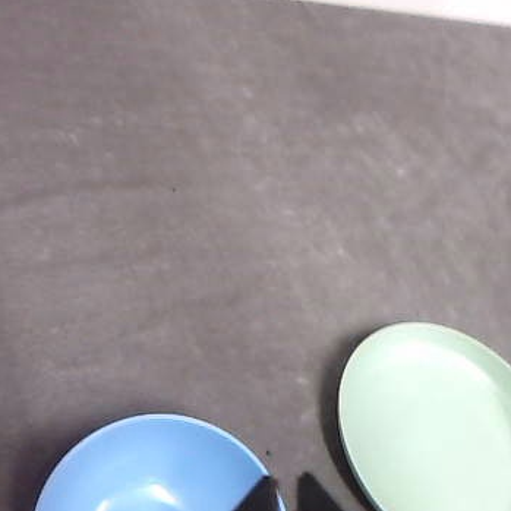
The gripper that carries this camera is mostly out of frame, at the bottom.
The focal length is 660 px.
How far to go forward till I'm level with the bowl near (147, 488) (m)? 0.241
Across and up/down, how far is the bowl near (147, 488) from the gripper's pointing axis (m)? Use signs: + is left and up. 0.087, -0.158
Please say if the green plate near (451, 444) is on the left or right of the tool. right
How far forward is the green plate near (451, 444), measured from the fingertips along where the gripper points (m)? 0.357
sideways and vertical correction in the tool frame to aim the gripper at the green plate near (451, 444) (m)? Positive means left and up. -0.127, -0.194
